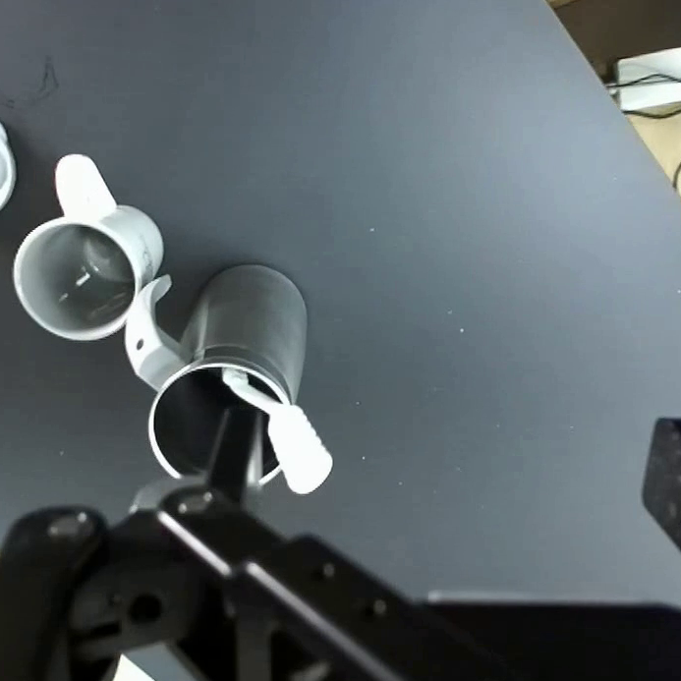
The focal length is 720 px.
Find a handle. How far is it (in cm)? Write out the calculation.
Location: (85, 195)
Edges: (62, 157), (96, 218)
Size in pixels = √((96 - 62)² + (218 - 157)²) = 70 px
True size ≈ 4.6 cm
Distance = focal length × true size / size in pixels = 720 × 4.6 / 70 = 47.3 cm
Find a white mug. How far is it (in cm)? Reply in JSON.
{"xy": [88, 256], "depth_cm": 59.8}
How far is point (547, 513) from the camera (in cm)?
70.8
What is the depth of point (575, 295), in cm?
63.1
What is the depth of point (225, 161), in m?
0.585
